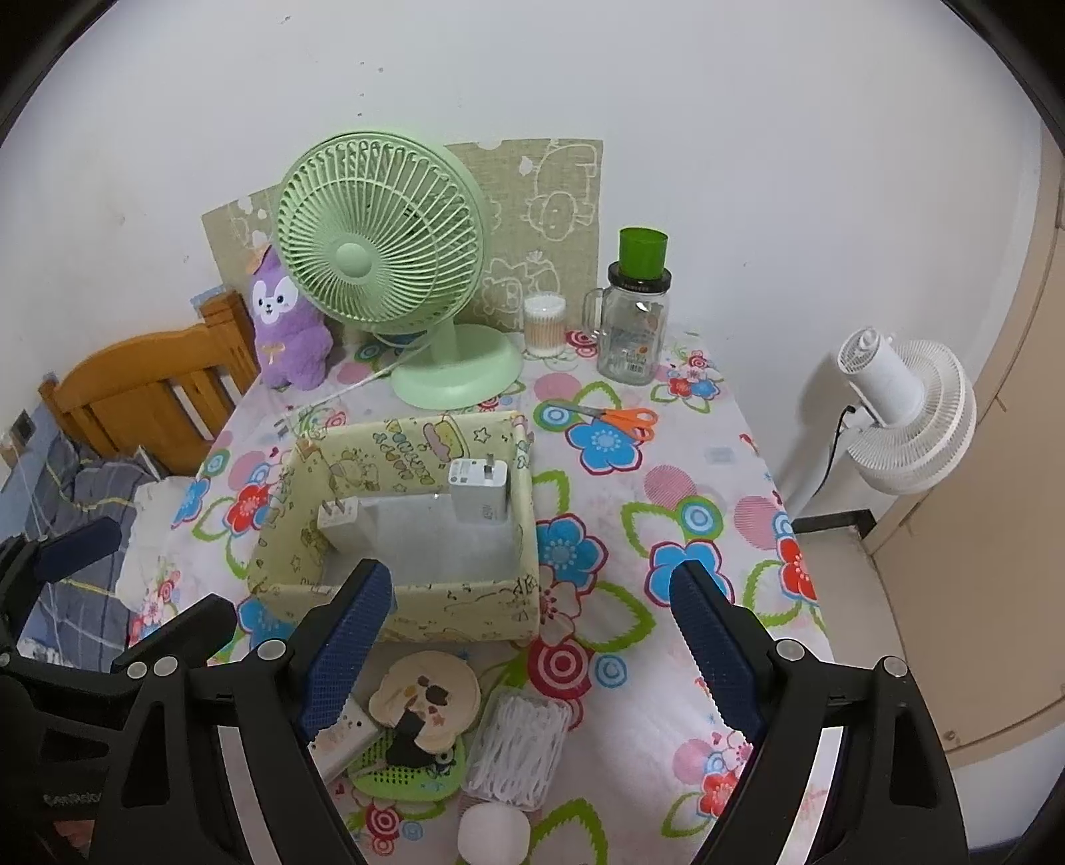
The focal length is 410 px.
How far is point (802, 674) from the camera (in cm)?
6.0
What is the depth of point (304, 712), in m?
0.057
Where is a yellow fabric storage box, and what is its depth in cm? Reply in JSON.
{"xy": [460, 606], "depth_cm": 22.7}
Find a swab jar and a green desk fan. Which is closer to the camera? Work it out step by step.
Swab jar: pixel (544, 327), depth ~ 50.5 cm
Green desk fan: pixel (373, 267), depth ~ 30.4 cm
Depths: 30.4 < 50.5
Answer: green desk fan
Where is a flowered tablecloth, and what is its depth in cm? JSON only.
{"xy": [699, 480], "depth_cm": 39.0}
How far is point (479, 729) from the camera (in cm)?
24.5
